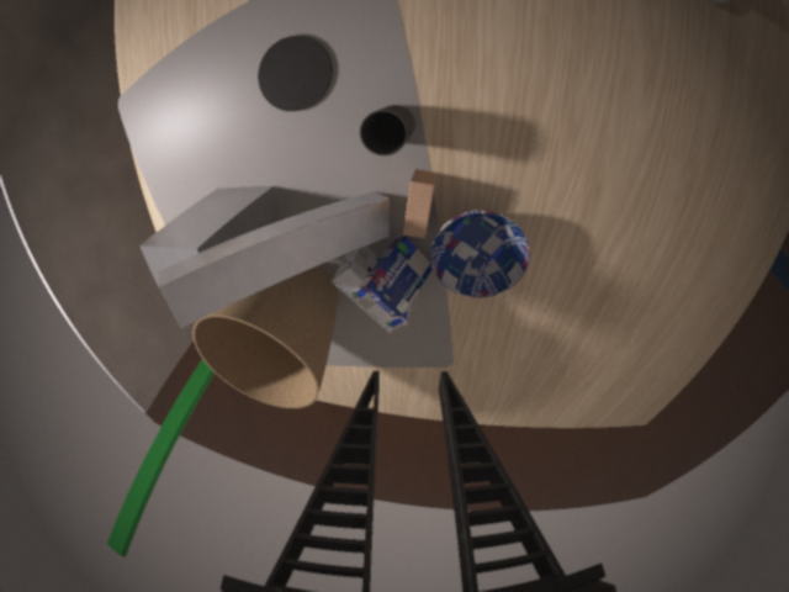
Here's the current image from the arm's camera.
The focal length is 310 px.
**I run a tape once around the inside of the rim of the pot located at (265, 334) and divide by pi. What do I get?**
16.7cm.

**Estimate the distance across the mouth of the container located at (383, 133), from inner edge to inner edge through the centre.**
3.9cm.

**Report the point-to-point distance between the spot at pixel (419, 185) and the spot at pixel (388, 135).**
6.8cm.

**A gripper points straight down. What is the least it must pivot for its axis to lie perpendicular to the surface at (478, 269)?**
49 deg.

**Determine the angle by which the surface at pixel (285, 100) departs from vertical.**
90 deg.

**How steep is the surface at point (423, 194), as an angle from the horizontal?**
0 deg.

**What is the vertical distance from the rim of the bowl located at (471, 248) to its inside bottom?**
3.9cm.

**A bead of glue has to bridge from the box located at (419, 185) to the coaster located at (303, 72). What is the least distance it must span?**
12.7cm.

